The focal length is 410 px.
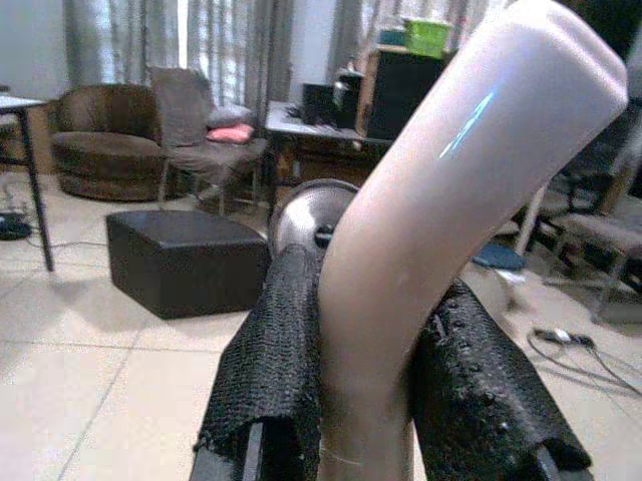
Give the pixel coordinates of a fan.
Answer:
(306, 215)

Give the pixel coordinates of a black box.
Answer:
(185, 258)

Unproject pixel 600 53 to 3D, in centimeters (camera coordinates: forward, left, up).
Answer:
(6.4, -4.3, 2.9)

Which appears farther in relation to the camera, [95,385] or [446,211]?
[95,385]

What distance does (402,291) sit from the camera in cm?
6.6

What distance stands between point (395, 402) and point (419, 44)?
1.40 metres

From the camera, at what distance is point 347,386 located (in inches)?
2.86

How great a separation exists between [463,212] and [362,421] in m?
0.04

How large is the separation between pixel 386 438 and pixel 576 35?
76mm

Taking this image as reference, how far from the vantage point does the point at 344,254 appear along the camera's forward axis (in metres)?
0.07

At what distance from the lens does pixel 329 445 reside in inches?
3.04

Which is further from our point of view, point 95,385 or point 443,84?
point 95,385

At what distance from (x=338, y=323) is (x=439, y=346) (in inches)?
0.67

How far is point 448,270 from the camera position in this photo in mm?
69

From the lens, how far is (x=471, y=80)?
62 mm

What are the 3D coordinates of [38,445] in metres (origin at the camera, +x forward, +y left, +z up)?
(0.875, 0.609, -0.449)

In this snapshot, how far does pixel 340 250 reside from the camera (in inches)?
2.85

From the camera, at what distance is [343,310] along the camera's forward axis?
0.229ft

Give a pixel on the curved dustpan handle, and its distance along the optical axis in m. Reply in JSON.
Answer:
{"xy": [441, 209], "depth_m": 0.063}
